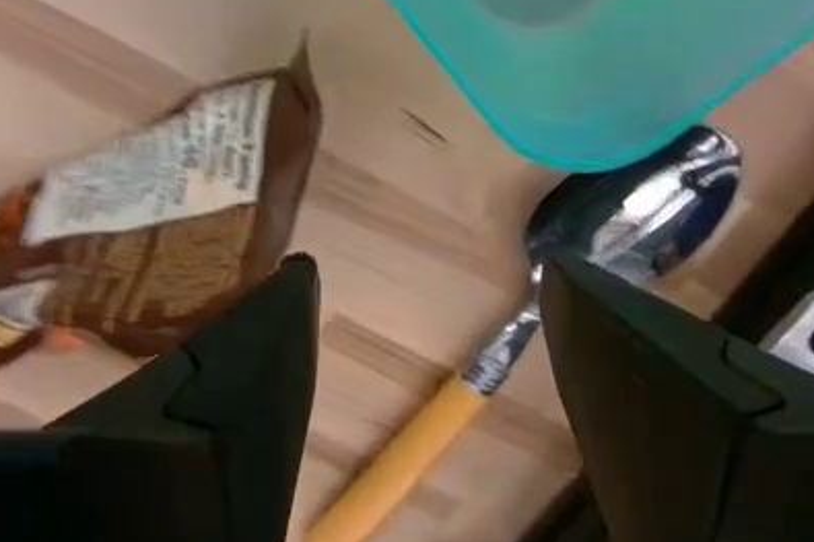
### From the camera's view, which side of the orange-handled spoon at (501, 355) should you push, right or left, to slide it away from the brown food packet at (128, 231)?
left

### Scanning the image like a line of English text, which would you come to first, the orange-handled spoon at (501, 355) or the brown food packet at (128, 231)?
the brown food packet

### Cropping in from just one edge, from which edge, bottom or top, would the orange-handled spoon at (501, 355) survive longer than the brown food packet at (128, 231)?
top

